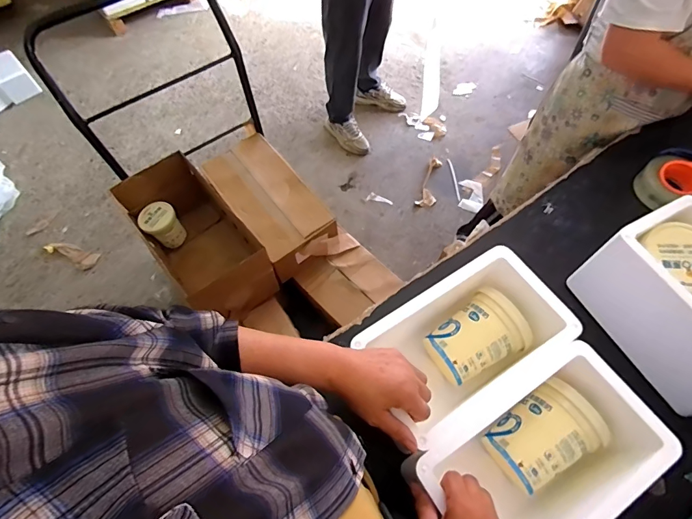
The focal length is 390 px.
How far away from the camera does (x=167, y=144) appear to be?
2010 mm

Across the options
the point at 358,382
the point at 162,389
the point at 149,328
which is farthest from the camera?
the point at 358,382

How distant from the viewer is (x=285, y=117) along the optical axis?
80.95 inches

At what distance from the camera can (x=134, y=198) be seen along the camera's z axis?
1.228 m

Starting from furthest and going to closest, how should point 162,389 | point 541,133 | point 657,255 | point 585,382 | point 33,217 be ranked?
point 33,217, point 541,133, point 657,255, point 585,382, point 162,389

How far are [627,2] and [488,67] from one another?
1553mm

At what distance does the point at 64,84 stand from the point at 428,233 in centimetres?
203.6

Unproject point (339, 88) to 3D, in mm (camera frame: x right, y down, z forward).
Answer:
(-28, -737, 1700)

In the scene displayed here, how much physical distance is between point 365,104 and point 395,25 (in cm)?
65.5

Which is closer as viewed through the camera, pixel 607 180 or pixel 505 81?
pixel 607 180

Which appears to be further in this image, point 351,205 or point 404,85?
point 404,85

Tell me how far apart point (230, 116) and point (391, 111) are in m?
0.811

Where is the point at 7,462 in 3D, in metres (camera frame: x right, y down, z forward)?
(-0.145, 0.087, 0.168)

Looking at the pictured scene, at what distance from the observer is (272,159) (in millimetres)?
1337

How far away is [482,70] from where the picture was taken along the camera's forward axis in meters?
2.151

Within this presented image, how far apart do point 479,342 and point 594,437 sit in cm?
19.7

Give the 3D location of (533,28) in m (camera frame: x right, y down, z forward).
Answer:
(1.075, -1.326, 2.259)

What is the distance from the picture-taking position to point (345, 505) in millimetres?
289

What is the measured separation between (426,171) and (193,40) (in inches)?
63.85

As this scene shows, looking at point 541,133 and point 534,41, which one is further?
point 534,41

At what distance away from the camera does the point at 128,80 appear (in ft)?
7.304

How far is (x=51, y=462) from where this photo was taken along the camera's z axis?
180 millimetres

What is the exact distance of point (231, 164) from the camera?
51.80 inches
